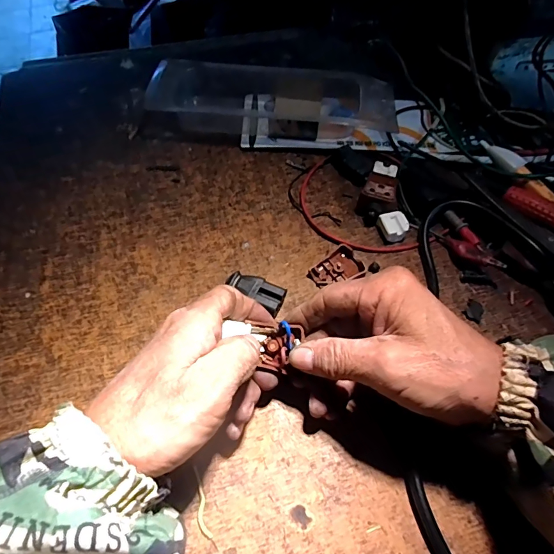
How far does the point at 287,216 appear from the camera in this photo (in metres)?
0.37

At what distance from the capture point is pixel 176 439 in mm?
189

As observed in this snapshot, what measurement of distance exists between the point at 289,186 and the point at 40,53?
2.25m

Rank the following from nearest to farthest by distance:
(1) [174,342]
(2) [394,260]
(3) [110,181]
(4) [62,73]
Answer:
(1) [174,342] → (2) [394,260] → (3) [110,181] → (4) [62,73]

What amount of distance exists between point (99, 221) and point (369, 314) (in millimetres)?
254

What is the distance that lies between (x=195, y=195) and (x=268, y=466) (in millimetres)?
242

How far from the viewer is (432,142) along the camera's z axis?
41.9 centimetres

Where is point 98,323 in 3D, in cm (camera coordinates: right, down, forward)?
(-13.6, 3.5, 30.8)

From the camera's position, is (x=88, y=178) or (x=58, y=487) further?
(x=88, y=178)

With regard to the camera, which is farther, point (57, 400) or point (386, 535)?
point (57, 400)

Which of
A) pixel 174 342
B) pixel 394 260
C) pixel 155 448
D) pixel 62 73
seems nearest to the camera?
pixel 155 448

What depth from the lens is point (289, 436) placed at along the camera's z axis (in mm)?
269

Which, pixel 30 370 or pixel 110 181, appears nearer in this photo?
pixel 30 370

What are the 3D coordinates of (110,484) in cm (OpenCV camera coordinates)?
(-7.2, 9.0, 17.6)

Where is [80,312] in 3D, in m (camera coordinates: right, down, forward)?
(-0.152, 0.027, 0.312)

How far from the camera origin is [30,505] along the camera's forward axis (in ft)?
0.52

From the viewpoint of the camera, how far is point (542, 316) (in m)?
0.32

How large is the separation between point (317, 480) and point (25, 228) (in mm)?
314

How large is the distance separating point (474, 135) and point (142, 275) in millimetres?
356

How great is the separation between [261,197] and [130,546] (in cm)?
28.8

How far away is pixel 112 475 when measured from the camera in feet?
0.58

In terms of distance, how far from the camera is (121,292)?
32.3 cm

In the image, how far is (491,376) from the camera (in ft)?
0.69
